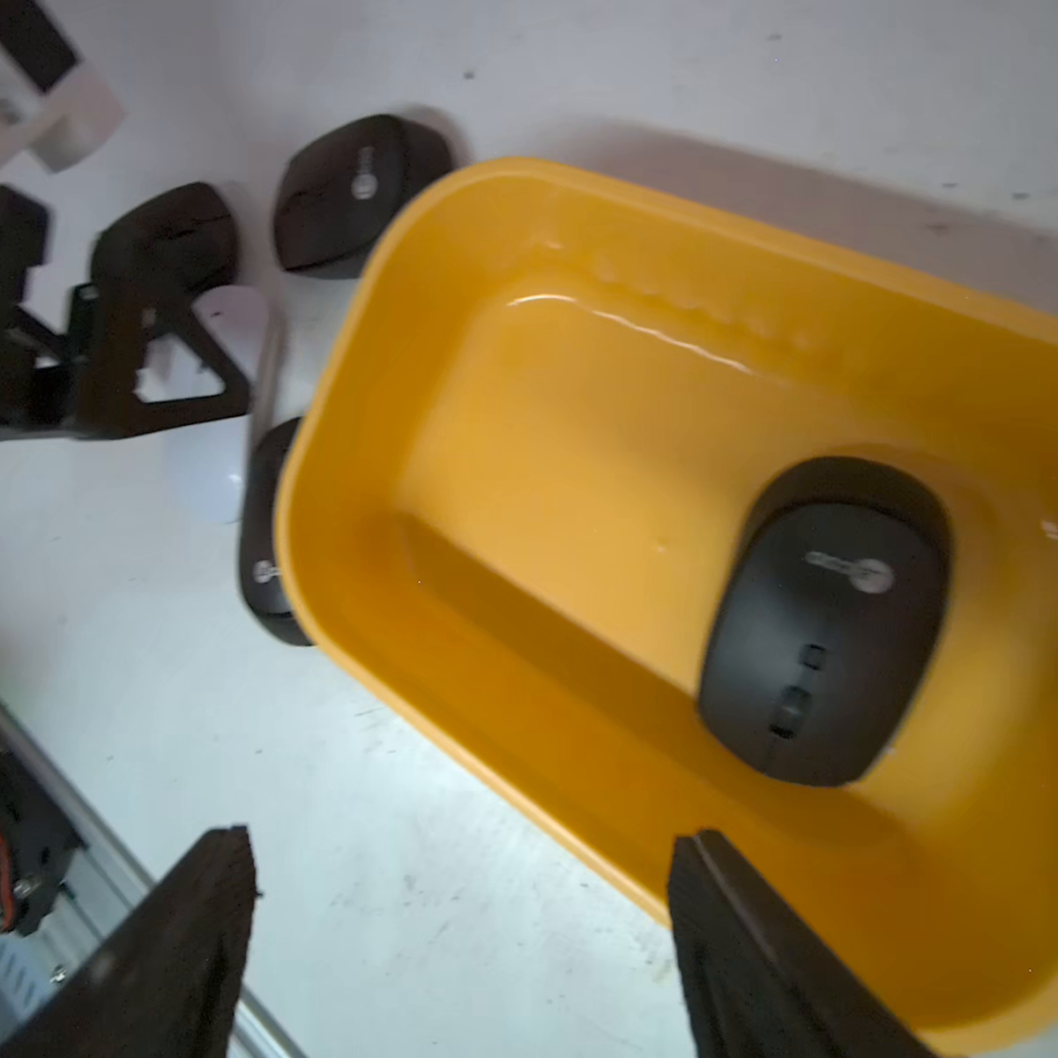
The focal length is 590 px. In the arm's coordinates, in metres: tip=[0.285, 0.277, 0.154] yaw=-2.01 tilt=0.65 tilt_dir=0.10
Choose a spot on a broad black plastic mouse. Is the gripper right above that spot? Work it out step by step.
Broad black plastic mouse: at (828, 622)
Where the gripper would land: (611, 702)
Error right in the image ≈ 0.068 m
Error up in the image ≈ 0.031 m
Image right, in the arm's axes = (cos(yaw), sin(yaw)) = (cos(-2.01), sin(-2.01)) = (-0.425, -0.905)
Image up, in the arm's axes = (-sin(yaw), cos(yaw)) = (0.905, -0.425)
Move = error right × image right + error up × image up = 0.068 × (-0.425, -0.905) + 0.031 × (0.905, -0.425) = (-0.001, -0.075) m
Goal = tip + move = (0.285, 0.277) + (-0.001, -0.075) = (0.284, 0.202) m
Length of the move = √((-0.001)² + (-0.075)²) = 0.075 m
Lined up (within 0.02 m)? 0.075 ≥ 0.02, so no
